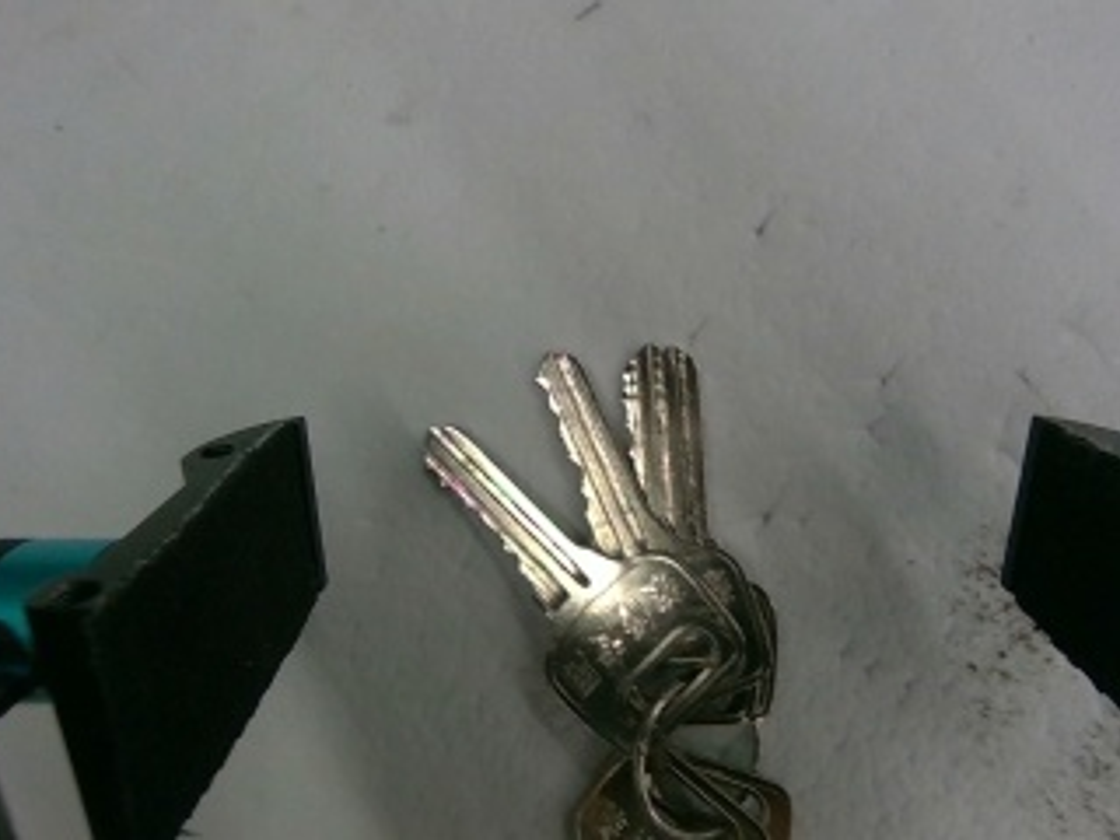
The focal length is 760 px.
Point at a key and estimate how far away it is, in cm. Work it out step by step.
Location: (649, 638)
Edges: (435, 428), (686, 702)
Size in the image = √((686 - 435)² + (702 - 428)²) = 372 px
True size ≈ 5.1 cm
Depth = focal length · true size / size in the image = 760 · 5.1 / 372 = 10.4 cm
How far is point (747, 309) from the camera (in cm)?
11.2
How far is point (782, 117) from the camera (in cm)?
11.5
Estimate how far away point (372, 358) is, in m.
0.111
